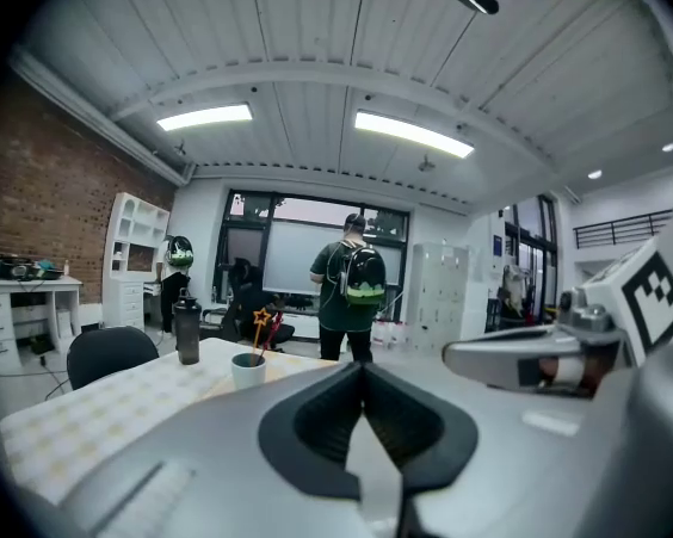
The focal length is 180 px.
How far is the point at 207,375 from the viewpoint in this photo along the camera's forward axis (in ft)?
1.39

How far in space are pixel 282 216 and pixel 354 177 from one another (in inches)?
59.27

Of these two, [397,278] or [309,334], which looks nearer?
[309,334]

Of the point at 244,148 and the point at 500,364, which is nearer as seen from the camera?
the point at 500,364

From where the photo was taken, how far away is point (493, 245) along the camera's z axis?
10.584ft

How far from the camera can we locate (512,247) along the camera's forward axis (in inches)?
141.45

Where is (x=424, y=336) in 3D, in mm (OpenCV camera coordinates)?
(1375, 1086, 2541)

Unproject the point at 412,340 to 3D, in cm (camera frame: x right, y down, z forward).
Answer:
(118.7, 114.5, 258.2)

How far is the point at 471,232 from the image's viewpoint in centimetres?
320.0

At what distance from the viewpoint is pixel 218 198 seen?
292.2 cm

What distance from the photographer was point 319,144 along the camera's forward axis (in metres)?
2.26

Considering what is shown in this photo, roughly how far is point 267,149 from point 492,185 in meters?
3.68

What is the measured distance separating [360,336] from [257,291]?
4.275ft

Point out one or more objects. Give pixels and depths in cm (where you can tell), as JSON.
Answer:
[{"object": "star stick", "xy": [260, 322]}, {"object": "cup", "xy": [248, 369], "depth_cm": 33.6}, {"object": "bottle", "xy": [189, 332]}]

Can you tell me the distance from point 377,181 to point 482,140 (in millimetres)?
1802

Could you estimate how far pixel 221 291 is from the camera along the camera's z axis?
3.14 metres

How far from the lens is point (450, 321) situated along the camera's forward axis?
2566mm

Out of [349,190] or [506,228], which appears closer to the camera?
[349,190]
